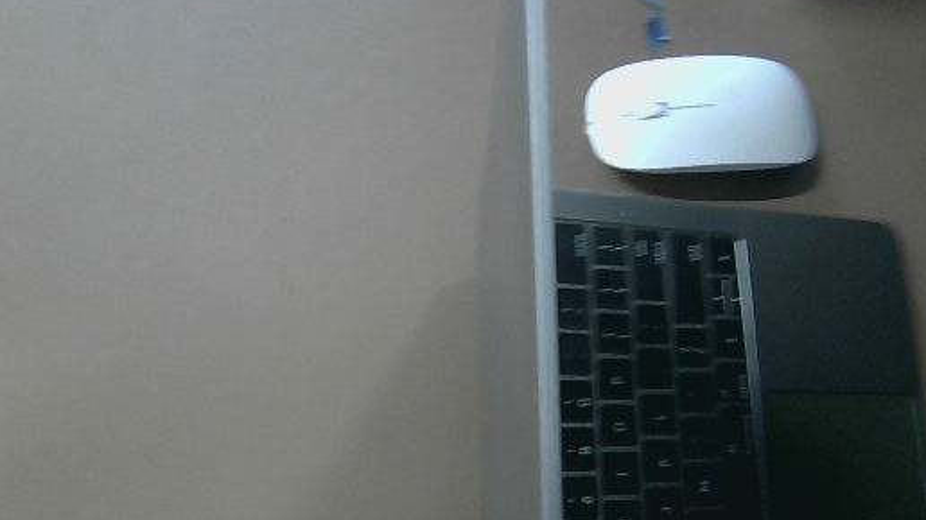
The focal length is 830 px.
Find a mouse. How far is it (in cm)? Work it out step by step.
Pixel: (715, 112)
Edge pixels: (585, 113), (813, 113)
Span in the image = 813 - 585 = 228 px
Physical span ~ 11.3 cm
Distance = focal length * physical span / span in the image = 830 * 11.3 / 228 = 41.1 cm
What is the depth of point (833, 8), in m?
0.44
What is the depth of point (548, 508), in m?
0.16
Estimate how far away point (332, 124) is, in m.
0.40
